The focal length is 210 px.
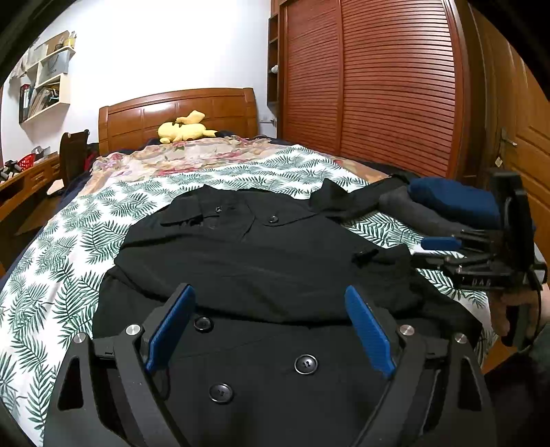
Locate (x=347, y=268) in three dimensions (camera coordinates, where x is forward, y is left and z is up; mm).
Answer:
(310, -120, -55)

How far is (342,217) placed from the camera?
469 millimetres

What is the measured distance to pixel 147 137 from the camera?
1392mm

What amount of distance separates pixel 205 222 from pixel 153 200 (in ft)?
0.898

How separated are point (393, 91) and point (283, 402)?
1.083 meters

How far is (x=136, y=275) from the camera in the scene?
27.6 cm

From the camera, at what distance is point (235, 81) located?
5.222ft

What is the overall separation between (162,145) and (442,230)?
160.5 cm

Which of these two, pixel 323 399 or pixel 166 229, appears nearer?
pixel 323 399

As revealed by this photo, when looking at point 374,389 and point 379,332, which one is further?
point 374,389

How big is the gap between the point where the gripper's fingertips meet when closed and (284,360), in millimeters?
110

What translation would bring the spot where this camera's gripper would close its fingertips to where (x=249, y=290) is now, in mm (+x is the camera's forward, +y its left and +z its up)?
(142, 27, -41)

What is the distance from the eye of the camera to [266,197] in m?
0.534

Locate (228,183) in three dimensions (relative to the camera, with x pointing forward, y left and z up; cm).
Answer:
(71.1, 14.4, 17.0)

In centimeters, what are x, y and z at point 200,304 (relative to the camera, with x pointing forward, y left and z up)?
(25.4, 8.9, -9.2)

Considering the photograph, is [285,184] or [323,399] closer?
[323,399]

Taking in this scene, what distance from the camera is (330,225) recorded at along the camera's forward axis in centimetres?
43.3

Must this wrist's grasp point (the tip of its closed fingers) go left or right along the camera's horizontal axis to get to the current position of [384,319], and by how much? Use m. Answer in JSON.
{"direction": "right", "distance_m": 0.051}

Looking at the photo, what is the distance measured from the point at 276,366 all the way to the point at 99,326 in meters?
0.228

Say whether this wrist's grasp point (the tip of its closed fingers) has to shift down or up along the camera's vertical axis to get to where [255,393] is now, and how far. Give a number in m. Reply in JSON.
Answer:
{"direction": "down", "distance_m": 0.113}

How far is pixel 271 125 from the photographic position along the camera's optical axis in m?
1.953

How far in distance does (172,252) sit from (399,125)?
3.178 ft

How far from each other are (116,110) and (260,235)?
180.0 centimetres

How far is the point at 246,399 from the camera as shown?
0.149 m

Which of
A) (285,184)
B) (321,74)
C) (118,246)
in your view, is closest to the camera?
(118,246)

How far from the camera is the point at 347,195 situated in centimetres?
53.7

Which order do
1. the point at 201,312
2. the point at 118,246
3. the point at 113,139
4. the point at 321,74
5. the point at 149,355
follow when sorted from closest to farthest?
1. the point at 149,355
2. the point at 201,312
3. the point at 118,246
4. the point at 321,74
5. the point at 113,139
